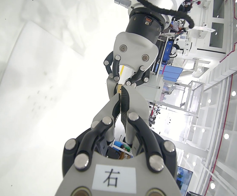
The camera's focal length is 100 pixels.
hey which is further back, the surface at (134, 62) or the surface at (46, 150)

the surface at (46, 150)

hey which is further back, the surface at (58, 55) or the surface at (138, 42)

the surface at (58, 55)

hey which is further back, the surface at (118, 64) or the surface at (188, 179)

the surface at (188, 179)

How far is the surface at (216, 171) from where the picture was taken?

roughly 449.4 cm

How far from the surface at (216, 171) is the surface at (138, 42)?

roughly 729.3 cm

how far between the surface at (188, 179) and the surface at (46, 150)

roughly 215.9 cm

